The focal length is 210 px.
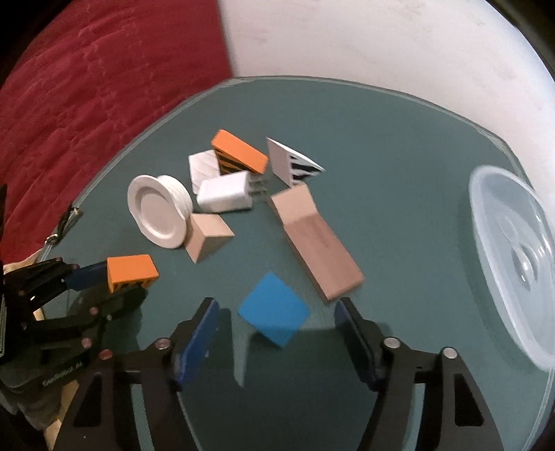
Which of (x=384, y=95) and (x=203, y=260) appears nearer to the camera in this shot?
(x=203, y=260)

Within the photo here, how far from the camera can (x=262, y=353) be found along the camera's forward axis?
113mm

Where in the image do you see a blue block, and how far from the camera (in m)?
[273, 318], 0.114 m

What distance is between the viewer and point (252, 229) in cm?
16.4

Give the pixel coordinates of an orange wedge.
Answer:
(239, 156)

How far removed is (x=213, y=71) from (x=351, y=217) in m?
0.572

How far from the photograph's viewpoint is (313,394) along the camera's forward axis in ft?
0.315

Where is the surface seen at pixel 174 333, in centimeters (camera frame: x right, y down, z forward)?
(-4.4, 3.8, 7.6)

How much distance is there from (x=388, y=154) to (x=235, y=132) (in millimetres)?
197

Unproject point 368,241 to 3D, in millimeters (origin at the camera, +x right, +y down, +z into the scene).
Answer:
(65, -1, 146)

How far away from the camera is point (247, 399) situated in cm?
9.7

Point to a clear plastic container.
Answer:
(513, 256)

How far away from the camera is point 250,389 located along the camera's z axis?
10.0 cm

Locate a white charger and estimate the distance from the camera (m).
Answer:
(225, 193), 0.160 m

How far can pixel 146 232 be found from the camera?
0.160 m

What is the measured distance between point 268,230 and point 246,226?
1.8cm

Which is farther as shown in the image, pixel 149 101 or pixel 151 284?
pixel 149 101

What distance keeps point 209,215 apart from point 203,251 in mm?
33

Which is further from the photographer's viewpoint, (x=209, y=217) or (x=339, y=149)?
(x=339, y=149)

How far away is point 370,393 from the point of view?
0.091 metres

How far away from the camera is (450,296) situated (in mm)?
113
